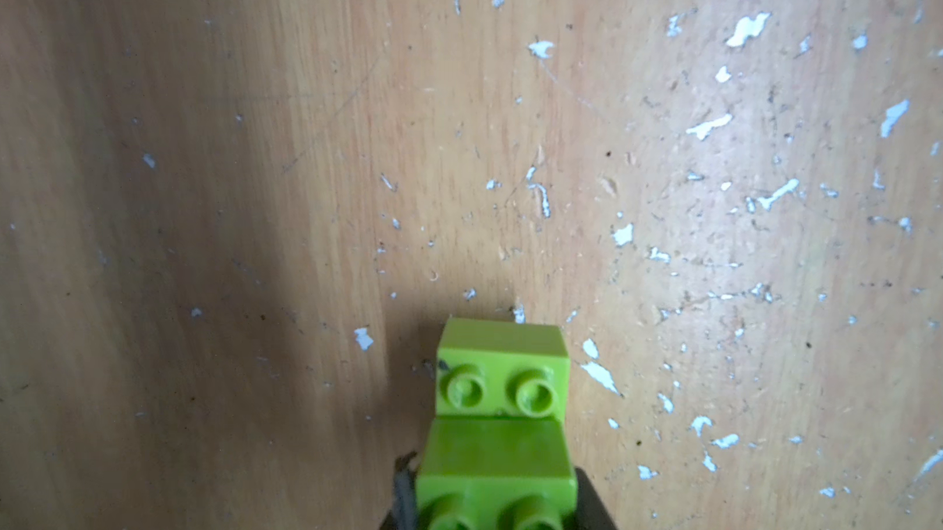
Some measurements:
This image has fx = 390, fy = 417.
(1) Give the distance from the end effector fingertips to the lime green studded plastic brick at 504,364.
Solution: The lime green studded plastic brick at 504,364 is located 3.1cm from the end effector's fingertips.
